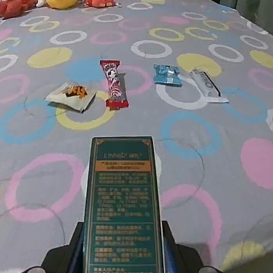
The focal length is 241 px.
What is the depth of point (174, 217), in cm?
27.5
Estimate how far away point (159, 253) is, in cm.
9.7
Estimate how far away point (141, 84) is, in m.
0.45
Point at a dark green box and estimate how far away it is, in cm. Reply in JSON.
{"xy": [122, 237], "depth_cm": 10.2}
